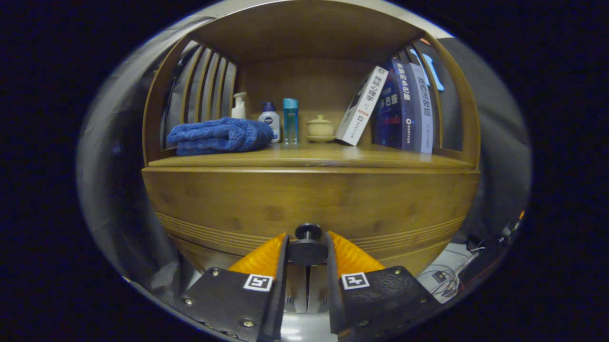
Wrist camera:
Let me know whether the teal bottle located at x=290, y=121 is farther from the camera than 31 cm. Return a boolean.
true

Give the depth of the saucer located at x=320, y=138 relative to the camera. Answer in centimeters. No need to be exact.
Around 37 cm.

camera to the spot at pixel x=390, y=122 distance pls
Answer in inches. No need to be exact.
About 12 in.

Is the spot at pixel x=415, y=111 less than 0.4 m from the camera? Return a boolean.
true

